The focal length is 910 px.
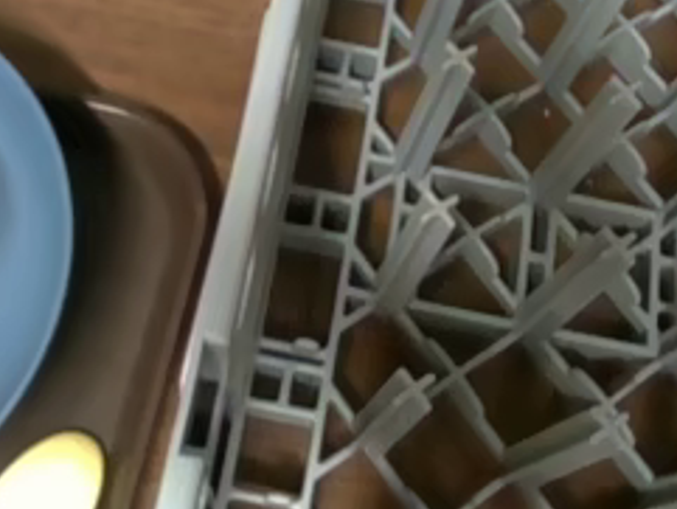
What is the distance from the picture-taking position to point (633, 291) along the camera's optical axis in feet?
1.12

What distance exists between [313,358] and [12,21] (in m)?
0.19

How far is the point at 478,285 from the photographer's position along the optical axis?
13.46 inches

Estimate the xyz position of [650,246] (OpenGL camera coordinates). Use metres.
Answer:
(0.116, 0.003, -0.352)

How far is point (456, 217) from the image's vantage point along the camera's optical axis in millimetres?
345

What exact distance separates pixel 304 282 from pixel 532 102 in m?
0.12

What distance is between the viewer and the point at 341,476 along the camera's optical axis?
31.7cm

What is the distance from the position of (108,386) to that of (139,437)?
0.070 feet

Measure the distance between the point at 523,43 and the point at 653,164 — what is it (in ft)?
0.23

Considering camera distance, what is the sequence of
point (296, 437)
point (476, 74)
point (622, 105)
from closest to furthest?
point (622, 105) → point (296, 437) → point (476, 74)

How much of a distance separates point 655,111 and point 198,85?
18.7cm

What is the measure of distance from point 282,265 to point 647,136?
16.1cm

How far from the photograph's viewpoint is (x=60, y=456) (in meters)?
0.30

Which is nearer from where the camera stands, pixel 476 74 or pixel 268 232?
pixel 268 232

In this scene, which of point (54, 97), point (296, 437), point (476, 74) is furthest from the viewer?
point (476, 74)

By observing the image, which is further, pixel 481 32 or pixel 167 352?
pixel 481 32

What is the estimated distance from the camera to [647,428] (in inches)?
13.21

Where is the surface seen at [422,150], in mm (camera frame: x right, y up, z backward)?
(30, 37, -334)

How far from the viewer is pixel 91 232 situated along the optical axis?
0.34 m

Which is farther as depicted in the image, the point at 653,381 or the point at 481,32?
the point at 481,32

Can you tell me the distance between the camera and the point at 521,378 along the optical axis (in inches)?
13.22

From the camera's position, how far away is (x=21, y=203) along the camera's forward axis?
1.044ft

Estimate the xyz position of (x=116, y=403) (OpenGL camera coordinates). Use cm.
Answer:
(-7.8, -5.2, -31.5)
